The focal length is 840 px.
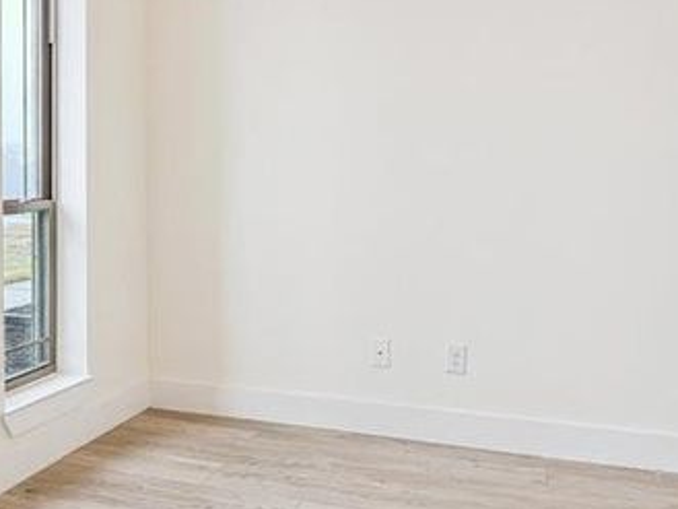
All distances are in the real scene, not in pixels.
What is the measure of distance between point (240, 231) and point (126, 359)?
31.7 inches

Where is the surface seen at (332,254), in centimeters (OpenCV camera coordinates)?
(-5, -1, 382)

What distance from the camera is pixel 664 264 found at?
3.47m

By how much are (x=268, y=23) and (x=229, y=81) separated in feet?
1.07

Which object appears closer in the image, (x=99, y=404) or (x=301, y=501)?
(x=301, y=501)

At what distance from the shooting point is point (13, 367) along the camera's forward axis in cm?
330

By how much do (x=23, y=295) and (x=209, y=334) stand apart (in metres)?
0.96

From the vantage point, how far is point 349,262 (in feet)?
12.5

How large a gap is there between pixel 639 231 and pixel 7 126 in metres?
2.54

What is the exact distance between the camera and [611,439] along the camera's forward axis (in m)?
3.58

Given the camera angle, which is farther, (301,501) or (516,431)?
(516,431)

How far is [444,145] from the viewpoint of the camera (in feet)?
12.0

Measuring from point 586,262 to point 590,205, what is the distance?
9.1 inches

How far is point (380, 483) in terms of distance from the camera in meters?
3.26

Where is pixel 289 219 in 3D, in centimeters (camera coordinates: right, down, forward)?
(-25, -17, 385)

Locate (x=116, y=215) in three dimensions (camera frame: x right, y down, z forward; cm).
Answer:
(-104, -18, 375)

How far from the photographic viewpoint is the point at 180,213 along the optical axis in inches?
157

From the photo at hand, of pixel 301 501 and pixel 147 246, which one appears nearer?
pixel 301 501

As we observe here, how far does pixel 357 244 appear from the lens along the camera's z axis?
3.78m

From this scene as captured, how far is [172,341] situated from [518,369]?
159 cm

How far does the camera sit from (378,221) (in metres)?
3.75
